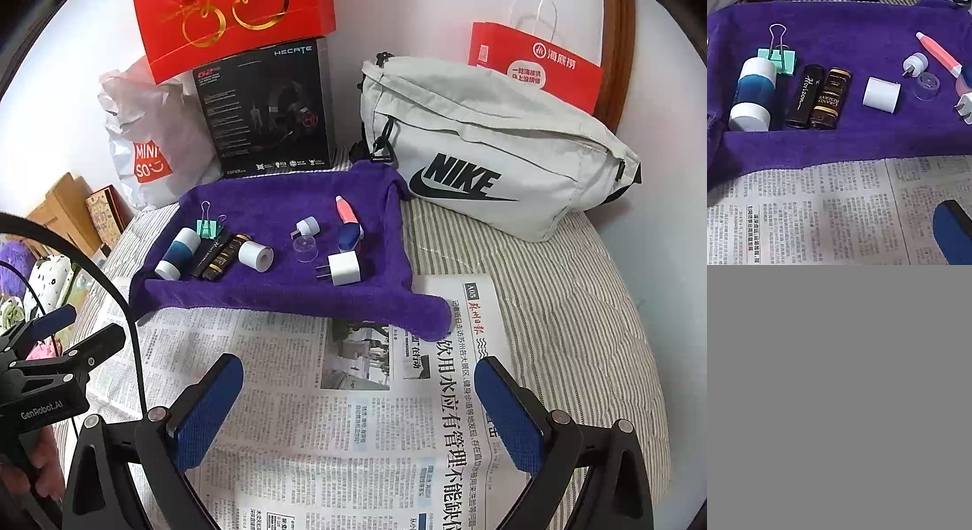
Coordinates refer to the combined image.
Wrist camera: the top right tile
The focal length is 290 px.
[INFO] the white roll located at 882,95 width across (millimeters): 32
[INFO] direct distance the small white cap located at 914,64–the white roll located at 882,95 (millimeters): 71
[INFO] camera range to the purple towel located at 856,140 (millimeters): 233
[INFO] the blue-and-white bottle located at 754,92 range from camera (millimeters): 255
